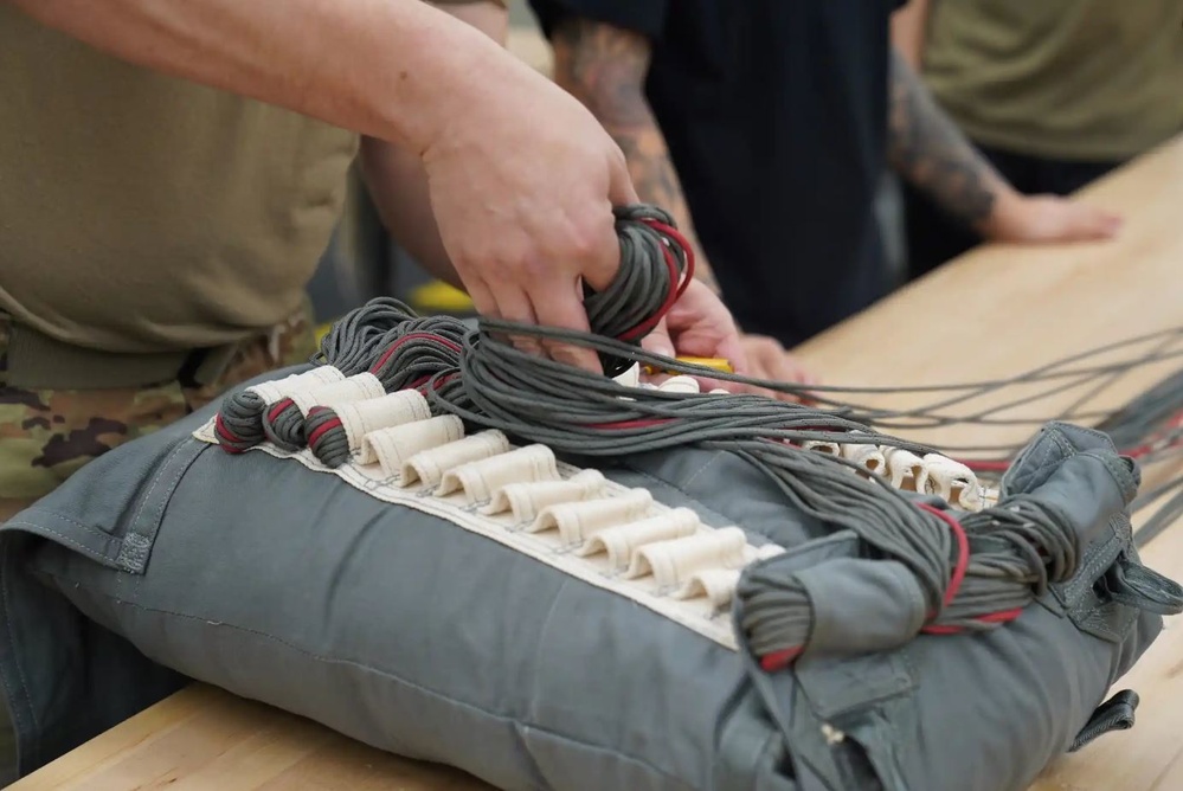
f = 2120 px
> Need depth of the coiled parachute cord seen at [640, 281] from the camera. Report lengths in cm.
123 centimetres
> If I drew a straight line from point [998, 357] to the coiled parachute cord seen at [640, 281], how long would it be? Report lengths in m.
0.68 metres
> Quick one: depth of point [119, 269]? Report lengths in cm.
143 centimetres
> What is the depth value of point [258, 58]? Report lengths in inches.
48 inches
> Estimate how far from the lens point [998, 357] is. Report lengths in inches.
72 inches
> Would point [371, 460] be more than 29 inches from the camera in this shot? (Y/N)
Y
